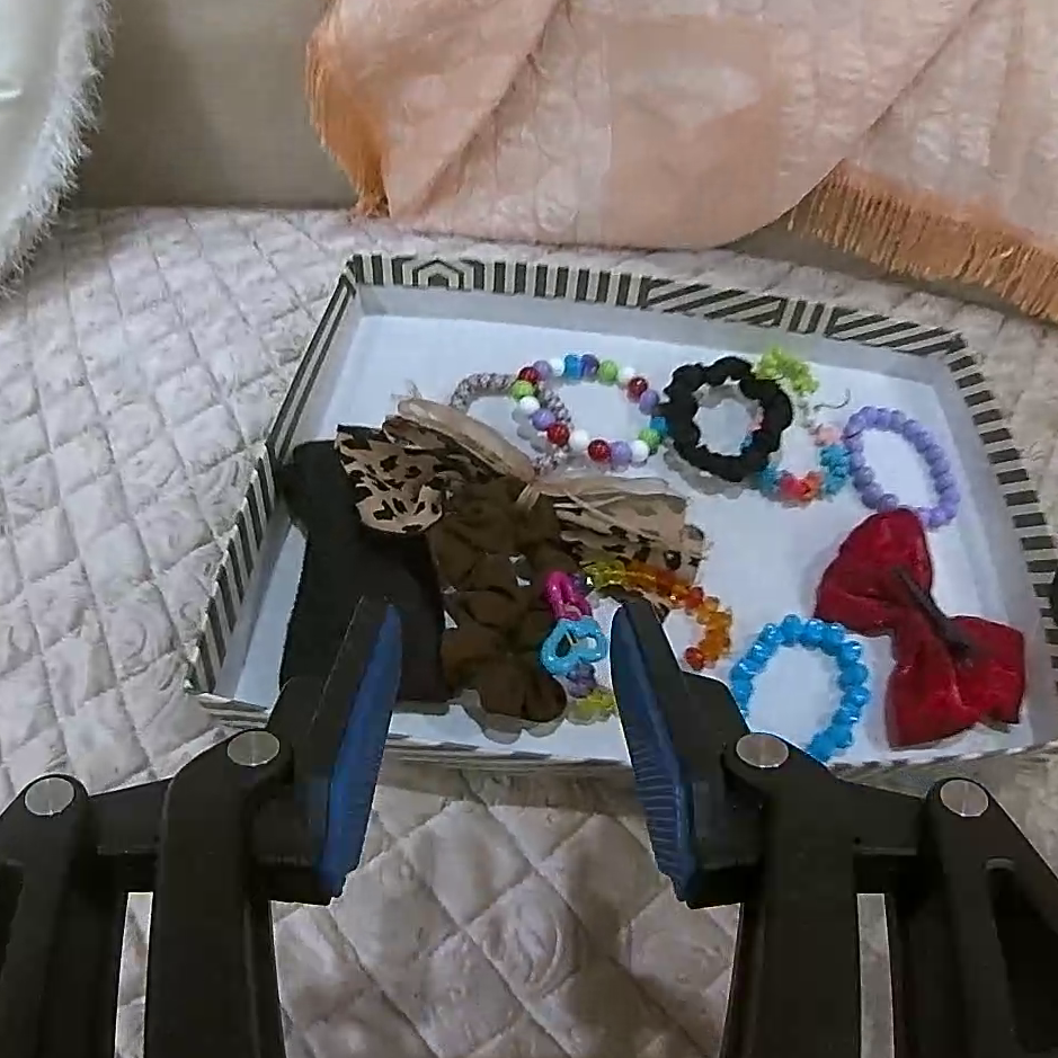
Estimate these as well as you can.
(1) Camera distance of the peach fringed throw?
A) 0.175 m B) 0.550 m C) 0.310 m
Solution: C)
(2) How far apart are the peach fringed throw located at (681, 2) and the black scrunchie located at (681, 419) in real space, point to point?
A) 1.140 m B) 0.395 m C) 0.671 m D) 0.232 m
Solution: D)
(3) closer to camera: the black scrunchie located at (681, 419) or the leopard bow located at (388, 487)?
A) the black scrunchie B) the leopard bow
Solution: B)
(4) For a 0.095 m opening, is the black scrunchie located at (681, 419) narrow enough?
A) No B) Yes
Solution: B)
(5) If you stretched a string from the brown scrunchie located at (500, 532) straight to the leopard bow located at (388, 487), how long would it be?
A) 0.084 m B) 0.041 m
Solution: B)
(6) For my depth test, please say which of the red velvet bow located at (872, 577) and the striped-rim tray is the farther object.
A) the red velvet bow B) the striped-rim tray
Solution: B)
